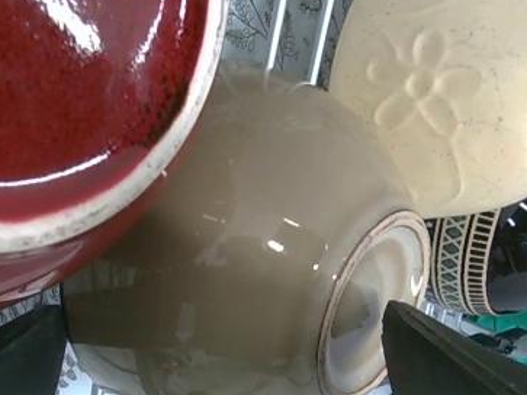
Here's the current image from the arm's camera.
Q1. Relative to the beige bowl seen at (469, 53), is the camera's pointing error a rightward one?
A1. no

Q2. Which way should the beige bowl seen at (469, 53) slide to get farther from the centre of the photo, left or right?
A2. right

